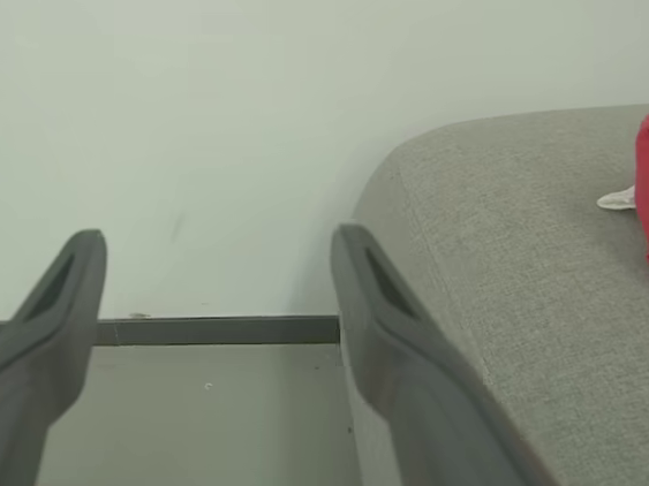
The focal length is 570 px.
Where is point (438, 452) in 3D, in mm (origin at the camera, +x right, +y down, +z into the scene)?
(13, 24, 70)

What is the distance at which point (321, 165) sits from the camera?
56.7 centimetres

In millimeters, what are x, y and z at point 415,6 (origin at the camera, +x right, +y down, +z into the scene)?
(72, -192, 480)

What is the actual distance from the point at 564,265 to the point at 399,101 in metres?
0.270

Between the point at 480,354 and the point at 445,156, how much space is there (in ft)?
0.560

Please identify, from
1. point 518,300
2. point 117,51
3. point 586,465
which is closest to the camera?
point 586,465

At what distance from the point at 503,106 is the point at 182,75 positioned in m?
0.284

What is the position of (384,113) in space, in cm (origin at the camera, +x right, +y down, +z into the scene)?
(5.3, -11.9, 53.8)

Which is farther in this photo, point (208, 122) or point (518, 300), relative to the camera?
point (208, 122)

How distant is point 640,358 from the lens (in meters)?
0.257

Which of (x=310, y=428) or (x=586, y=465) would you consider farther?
(x=310, y=428)

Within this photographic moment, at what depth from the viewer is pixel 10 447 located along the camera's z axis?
0.210ft

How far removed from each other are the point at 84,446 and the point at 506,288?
0.492m

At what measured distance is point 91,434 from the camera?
0.603 meters

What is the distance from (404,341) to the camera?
0.261 feet

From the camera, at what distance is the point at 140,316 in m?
0.685

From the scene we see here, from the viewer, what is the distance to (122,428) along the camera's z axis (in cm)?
61.1

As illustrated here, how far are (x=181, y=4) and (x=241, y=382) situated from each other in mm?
426

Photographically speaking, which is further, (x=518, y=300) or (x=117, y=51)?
(x=117, y=51)

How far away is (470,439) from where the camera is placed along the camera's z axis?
69 millimetres

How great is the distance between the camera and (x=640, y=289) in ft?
0.934

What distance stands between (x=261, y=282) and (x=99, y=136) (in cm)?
24.9

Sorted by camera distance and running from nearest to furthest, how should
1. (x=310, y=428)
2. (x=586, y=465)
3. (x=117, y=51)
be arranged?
1. (x=586, y=465)
2. (x=117, y=51)
3. (x=310, y=428)
